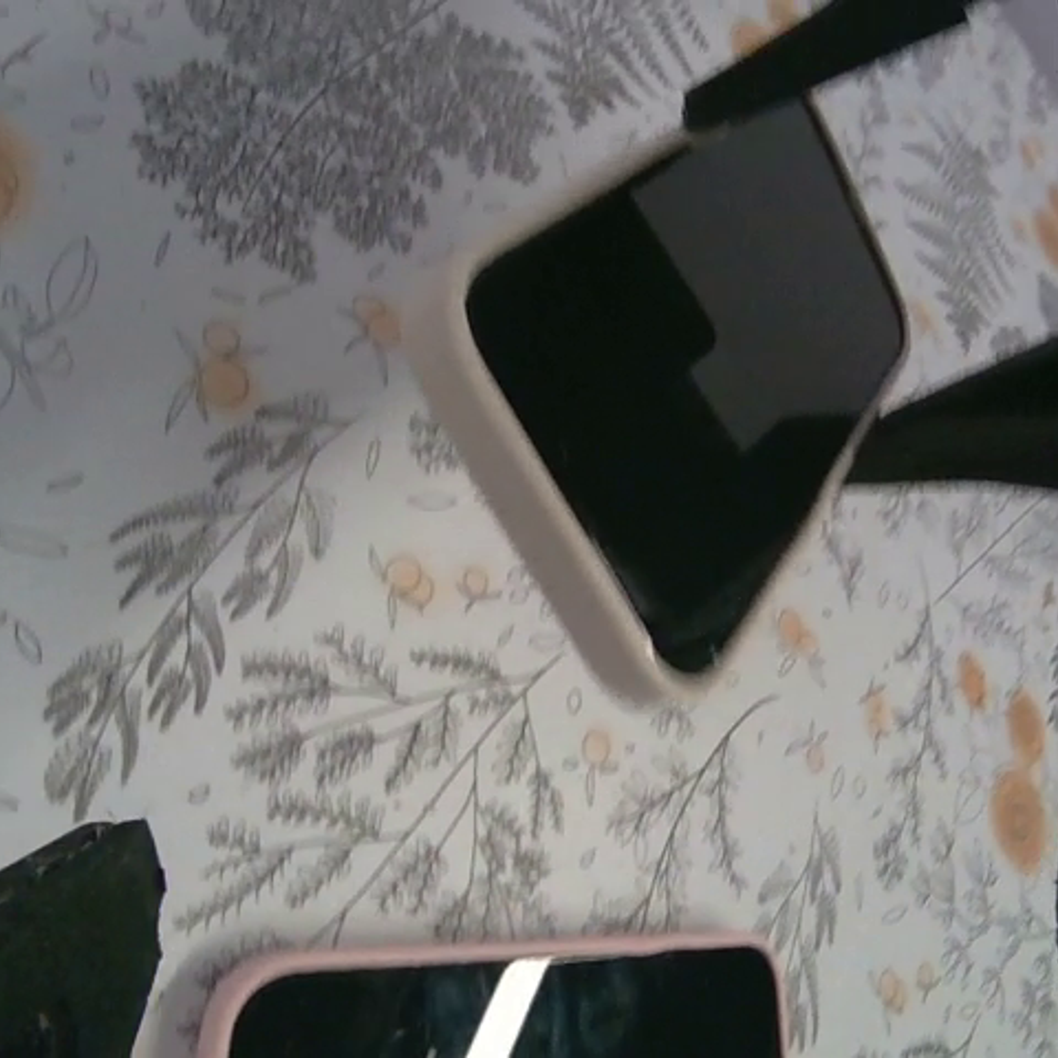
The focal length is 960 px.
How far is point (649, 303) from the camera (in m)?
0.157
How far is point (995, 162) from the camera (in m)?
0.540
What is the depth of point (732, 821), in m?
0.277
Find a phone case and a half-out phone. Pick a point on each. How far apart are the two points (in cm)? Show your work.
Phone case: at (287, 964), depth ≈ 18.2 cm
Half-out phone: at (655, 347), depth ≈ 15.5 cm
Difference across the image ≈ 13.2 cm
Depth difference = 18.2 - 15.5 = 2.7 cm
Distance = √(difference across the image² + depth difference²) = √(13.2² + 2.7²) = 13.5 cm
